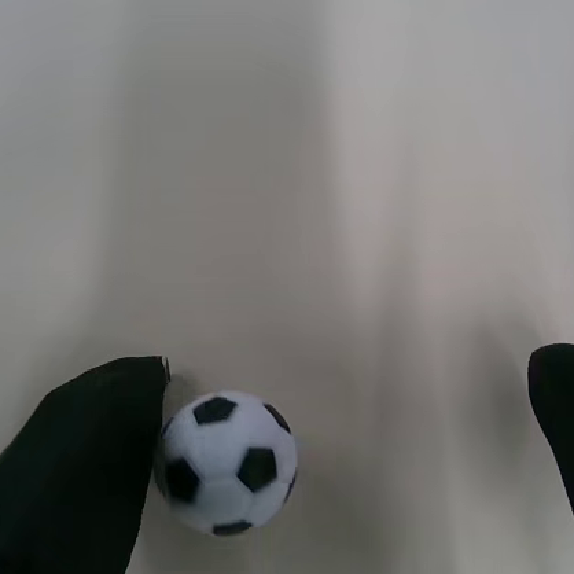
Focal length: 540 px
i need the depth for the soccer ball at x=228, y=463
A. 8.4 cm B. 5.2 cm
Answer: A
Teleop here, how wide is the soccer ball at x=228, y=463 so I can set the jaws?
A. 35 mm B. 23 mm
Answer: B
